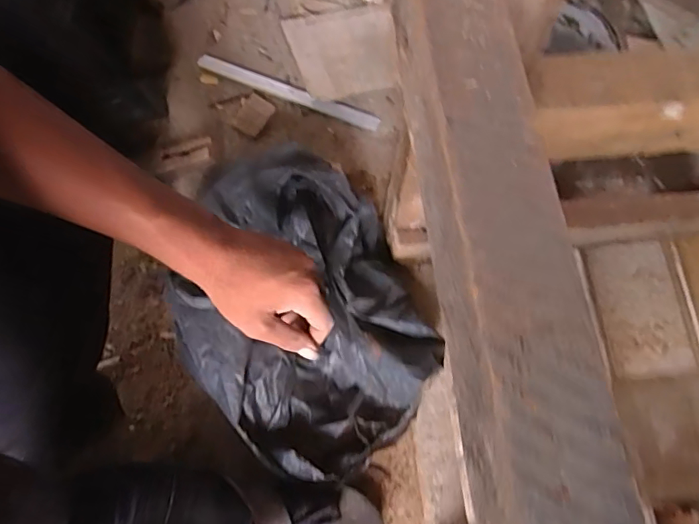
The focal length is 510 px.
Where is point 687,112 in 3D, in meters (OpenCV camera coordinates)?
(0.203, -0.090, 0.305)

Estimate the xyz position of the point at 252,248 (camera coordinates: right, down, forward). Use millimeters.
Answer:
(-75, -10, 395)

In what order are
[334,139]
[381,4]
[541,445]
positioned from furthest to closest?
[381,4] → [334,139] → [541,445]

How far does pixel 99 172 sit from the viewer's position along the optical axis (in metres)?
0.34

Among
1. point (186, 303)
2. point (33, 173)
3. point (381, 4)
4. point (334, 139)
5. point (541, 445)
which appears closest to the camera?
point (541, 445)

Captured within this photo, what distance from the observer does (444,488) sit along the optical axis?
47.0cm

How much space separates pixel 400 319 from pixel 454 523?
18.9 centimetres

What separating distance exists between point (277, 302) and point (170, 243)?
0.09 metres

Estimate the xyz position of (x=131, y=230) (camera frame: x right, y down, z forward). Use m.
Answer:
(-0.151, -0.022, 0.354)

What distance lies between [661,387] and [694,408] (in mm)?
14

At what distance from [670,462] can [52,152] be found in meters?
0.37

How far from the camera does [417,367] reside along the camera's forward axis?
1.487 feet

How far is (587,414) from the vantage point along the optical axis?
6.24 inches

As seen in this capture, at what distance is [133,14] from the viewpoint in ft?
2.10

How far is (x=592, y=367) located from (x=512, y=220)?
55 millimetres

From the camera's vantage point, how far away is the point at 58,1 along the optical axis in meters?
0.59

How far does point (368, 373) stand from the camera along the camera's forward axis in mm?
467

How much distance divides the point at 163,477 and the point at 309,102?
1.477 ft

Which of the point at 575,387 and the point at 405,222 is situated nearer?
the point at 575,387

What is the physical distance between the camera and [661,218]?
52.1 centimetres

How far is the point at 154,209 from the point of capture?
1.166 ft

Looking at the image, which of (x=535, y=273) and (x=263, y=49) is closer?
(x=535, y=273)
